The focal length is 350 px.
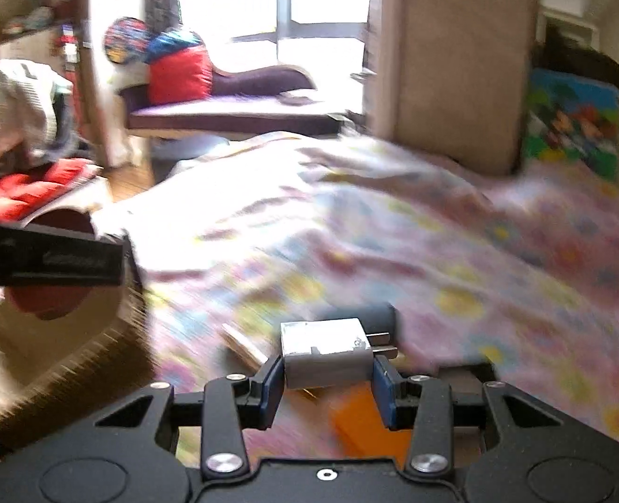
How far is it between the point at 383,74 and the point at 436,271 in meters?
0.647

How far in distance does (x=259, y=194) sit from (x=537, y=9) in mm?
801

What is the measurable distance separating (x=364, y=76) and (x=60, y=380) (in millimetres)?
1313

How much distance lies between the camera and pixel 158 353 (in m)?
0.350

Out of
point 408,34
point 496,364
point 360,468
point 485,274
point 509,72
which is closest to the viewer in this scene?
point 360,468

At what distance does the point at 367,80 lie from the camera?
1201mm

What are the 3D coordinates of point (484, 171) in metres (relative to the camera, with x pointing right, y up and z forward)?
(0.441, 0.210, 0.802)

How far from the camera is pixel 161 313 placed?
401 mm

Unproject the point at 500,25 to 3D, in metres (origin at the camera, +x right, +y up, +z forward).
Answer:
(0.431, 0.542, 0.603)

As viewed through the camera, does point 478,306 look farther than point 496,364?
Yes

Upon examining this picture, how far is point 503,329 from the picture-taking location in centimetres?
33.8

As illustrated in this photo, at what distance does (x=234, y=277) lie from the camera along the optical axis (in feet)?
1.479

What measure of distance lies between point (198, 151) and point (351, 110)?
2.051ft

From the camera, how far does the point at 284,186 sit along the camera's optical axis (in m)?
0.689

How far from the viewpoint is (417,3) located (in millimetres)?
691

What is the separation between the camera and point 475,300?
37.8 centimetres

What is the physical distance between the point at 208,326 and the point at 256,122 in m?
1.317

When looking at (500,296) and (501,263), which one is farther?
(501,263)

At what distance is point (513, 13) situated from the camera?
0.566 m

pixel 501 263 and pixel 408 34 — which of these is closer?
pixel 501 263

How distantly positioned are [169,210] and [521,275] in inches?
25.96

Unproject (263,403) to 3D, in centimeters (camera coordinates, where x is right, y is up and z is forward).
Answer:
(-1.4, -4.4, 9.4)

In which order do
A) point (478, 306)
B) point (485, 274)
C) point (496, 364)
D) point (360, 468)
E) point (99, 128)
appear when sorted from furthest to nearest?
point (99, 128)
point (485, 274)
point (478, 306)
point (496, 364)
point (360, 468)
